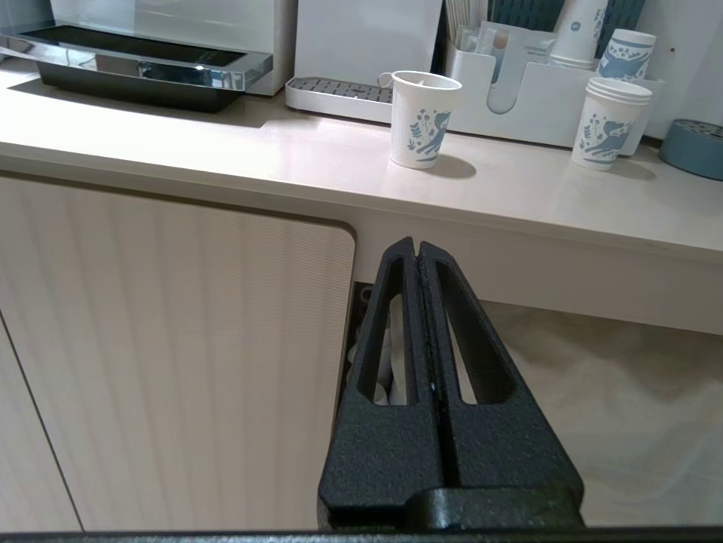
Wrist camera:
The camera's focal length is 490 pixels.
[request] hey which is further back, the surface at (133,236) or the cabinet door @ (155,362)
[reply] The cabinet door @ (155,362), it's more distant.
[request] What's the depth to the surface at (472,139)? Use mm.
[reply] 660 mm.
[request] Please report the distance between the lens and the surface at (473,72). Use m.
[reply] The surface at (473,72) sits about 0.621 m away.
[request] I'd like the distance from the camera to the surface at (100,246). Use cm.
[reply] The depth is 51.7 cm.
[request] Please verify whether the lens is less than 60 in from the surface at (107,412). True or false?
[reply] True
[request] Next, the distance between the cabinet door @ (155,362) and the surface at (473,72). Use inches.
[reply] Close to 21.0 in.
